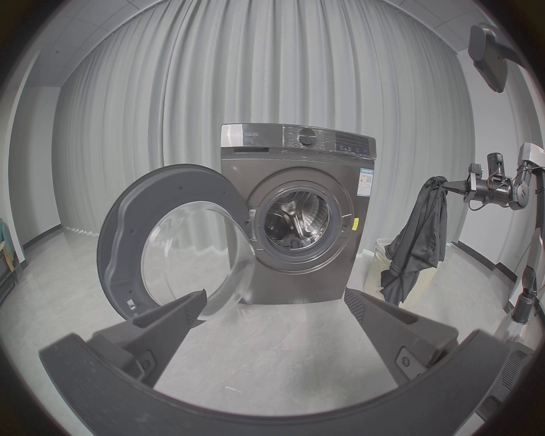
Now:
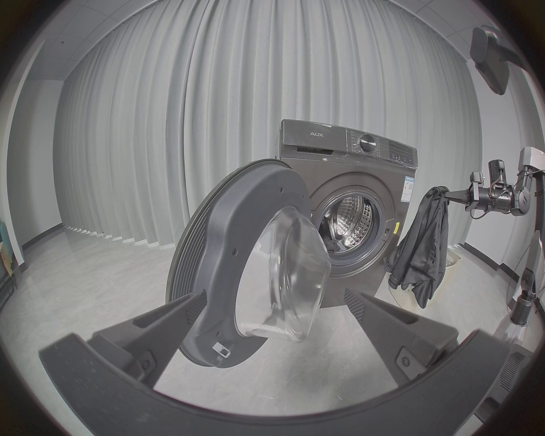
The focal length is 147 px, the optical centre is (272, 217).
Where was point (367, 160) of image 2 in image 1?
[309, 154]
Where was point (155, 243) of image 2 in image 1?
hidden
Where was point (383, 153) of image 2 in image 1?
[328, 145]
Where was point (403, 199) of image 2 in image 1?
[360, 193]
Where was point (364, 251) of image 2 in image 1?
[323, 247]
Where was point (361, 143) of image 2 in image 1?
[300, 137]
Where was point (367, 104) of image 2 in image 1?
[339, 99]
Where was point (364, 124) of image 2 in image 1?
[336, 120]
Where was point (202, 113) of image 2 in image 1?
[179, 119]
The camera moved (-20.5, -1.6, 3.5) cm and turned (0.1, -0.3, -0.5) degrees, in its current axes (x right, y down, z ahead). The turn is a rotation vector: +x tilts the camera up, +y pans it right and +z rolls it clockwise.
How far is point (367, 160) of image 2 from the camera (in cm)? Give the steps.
Match in image 1: (309, 154)
Lens distortion: too large to triangulate
Depth ≈ 44.7 cm
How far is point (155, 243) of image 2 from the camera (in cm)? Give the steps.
Match in image 1: hidden, so can't triangulate
Depth ≈ 119.1 cm
